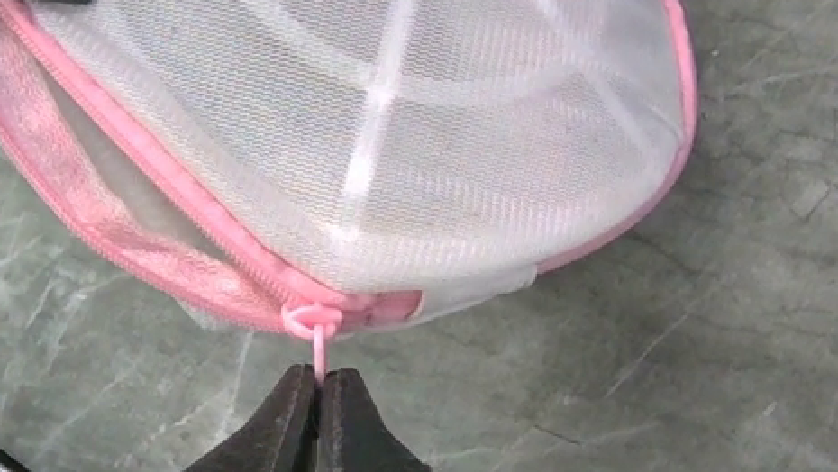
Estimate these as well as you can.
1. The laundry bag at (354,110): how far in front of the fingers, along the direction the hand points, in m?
Approximately 0.034 m.
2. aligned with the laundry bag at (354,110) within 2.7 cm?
No
